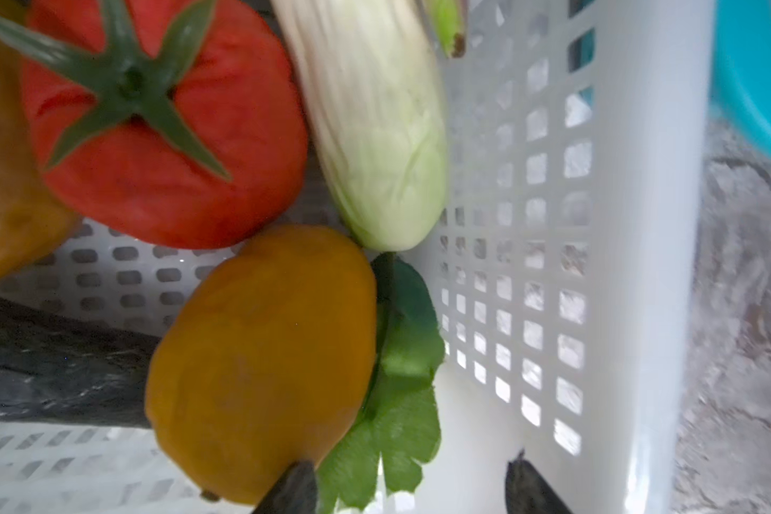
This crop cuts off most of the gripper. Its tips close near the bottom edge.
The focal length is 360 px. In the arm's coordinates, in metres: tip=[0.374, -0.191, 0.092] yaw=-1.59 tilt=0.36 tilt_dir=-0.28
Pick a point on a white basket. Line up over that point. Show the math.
White basket: pixel (644, 259)
Spot straight below the gripper: (401, 431)
Offset right in the image ≈ 0.048 m
Offset up in the image ≈ 0.056 m
Image right, in the arm's axes = (cos(yaw), sin(yaw)) = (cos(-1.59), sin(-1.59)) = (-0.019, -1.000)
Image up, in the arm's axes = (-sin(yaw), cos(yaw)) = (1.000, -0.019)
Move = offset right × image right + offset up × image up = 0.048 × (-0.019, -1.000) + 0.056 × (1.000, -0.019) = (0.055, -0.049) m
Target = tip + move = (0.374, -0.191) + (0.055, -0.049) = (0.429, -0.240) m
Length of the move = √(0.055² + (-0.049)²) = 0.074 m
Lined up before the move (within 0.02 m)? 0.074 ≥ 0.02, so no
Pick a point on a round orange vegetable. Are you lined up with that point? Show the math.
Round orange vegetable: pixel (260, 362)
Spot straight below the gripper: (401, 431)
Offset right in the image ≈ -0.035 m
Offset up in the image ≈ 0.033 m
Image right, in the arm's axes = (cos(yaw), sin(yaw)) = (cos(-1.59), sin(-1.59)) = (-0.019, -1.000)
Image up, in the arm's axes = (-sin(yaw), cos(yaw)) = (1.000, -0.019)
Move = offset right × image right + offset up × image up = -0.035 × (-0.019, -1.000) + 0.033 × (1.000, -0.019) = (0.034, 0.034) m
Target = tip + move = (0.374, -0.191) + (0.034, 0.034) = (0.408, -0.157) m
Length of the move = √(0.034² + 0.034²) = 0.048 m
Lined up (within 0.02 m)? 0.048 ≥ 0.02, so no
